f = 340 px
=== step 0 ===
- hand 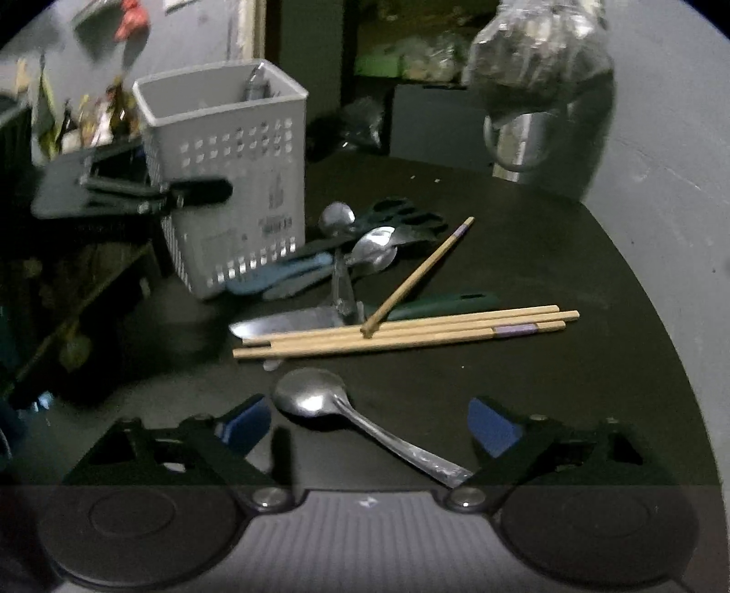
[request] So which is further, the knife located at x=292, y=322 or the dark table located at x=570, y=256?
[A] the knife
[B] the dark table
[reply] B
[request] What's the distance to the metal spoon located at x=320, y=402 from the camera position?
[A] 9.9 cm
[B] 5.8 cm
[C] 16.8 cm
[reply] C
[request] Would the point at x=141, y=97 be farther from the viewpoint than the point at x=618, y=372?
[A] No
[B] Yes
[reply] A
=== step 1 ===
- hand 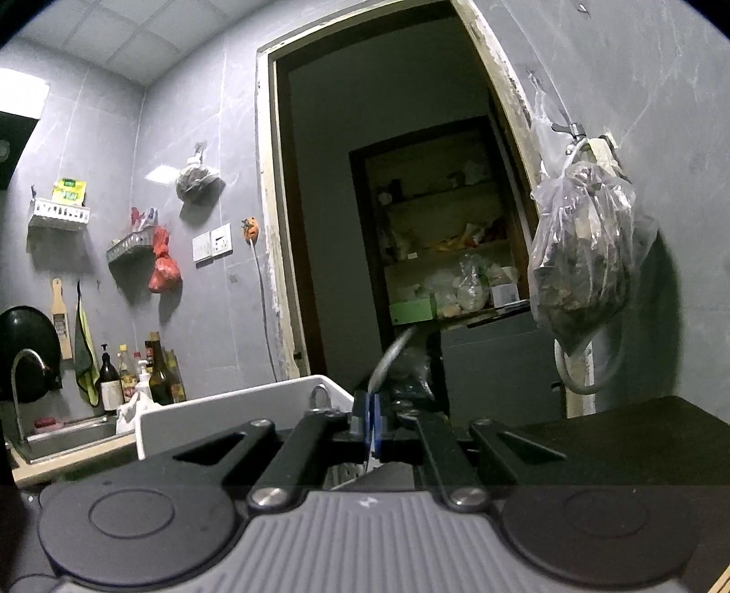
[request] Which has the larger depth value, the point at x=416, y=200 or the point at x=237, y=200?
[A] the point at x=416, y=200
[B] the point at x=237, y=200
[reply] A
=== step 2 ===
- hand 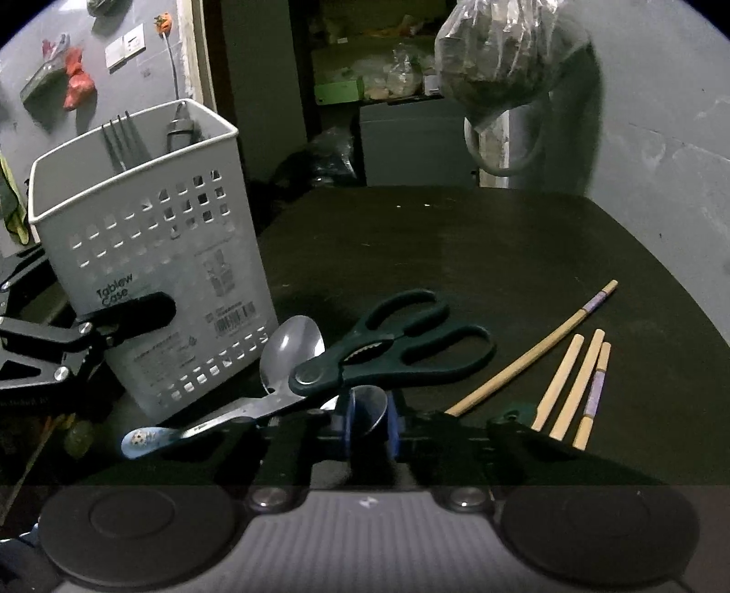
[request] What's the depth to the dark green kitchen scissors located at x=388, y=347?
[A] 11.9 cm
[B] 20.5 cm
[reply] B
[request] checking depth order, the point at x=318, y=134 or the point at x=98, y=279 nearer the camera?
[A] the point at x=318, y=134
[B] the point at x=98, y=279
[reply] B
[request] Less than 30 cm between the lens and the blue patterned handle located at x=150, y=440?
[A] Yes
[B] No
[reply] A
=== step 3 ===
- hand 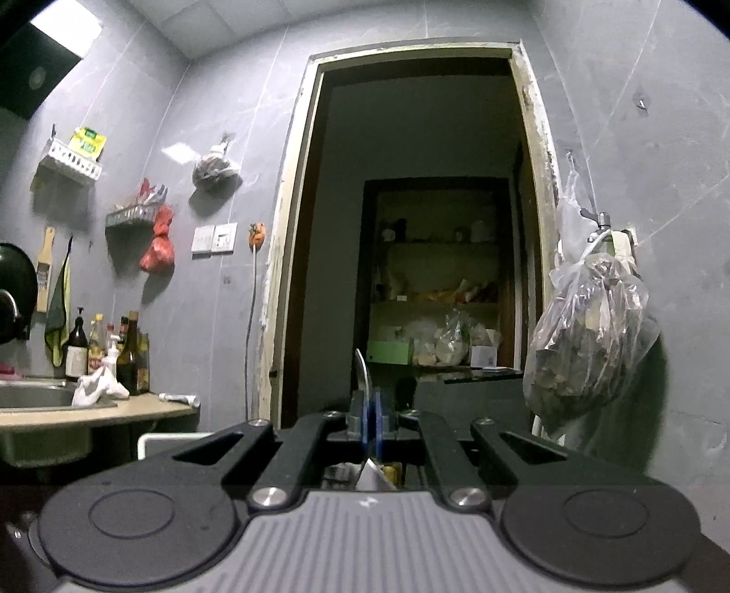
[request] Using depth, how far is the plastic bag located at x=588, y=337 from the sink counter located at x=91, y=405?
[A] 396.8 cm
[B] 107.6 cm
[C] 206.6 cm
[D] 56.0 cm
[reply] B
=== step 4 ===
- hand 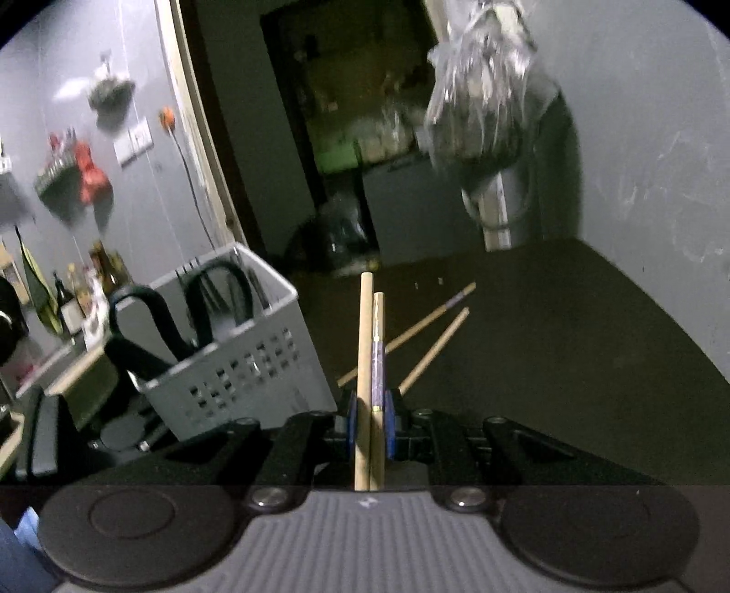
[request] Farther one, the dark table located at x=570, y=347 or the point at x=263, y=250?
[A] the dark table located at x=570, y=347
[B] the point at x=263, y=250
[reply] B
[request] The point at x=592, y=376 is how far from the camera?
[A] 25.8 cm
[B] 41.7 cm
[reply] A
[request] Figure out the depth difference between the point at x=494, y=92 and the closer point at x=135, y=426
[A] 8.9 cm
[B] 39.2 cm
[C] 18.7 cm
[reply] C
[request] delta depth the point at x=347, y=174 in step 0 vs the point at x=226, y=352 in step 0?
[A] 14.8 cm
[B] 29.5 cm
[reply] B
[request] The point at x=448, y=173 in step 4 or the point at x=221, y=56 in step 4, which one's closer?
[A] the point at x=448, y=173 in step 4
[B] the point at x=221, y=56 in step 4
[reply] A
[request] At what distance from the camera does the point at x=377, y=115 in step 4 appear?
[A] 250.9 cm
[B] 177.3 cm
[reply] B
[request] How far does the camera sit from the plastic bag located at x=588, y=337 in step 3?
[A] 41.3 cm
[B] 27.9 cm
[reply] A
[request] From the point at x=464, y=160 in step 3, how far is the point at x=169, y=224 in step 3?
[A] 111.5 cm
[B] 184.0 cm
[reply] B
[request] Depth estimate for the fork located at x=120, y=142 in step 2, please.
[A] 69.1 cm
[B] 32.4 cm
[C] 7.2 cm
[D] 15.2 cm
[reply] D
